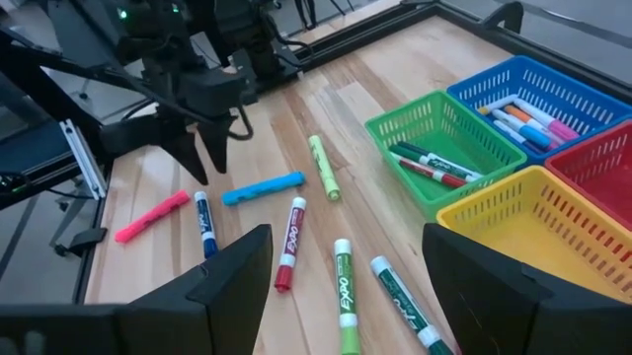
Which is safer from a crop that removes the bottom part of the photo, the blue marker at pixel (277, 183) or the thin green-capped marker at pixel (350, 338)?
The blue marker.
For which would a laser rangefinder at the camera measure a shorter light flight time: the thin green-capped marker at pixel (350, 338) or the blue marker at pixel (277, 183)?
The thin green-capped marker.
Relative to the thin green-capped marker at pixel (350, 338), does the blue marker at pixel (277, 183) belong to the foreground or the background of the shot?
The background.
If a printer prints this photo starting from its bottom edge, which of the thin green-capped marker at pixel (350, 338) or the red-capped marker at pixel (297, 211) gets printed first?
The thin green-capped marker.
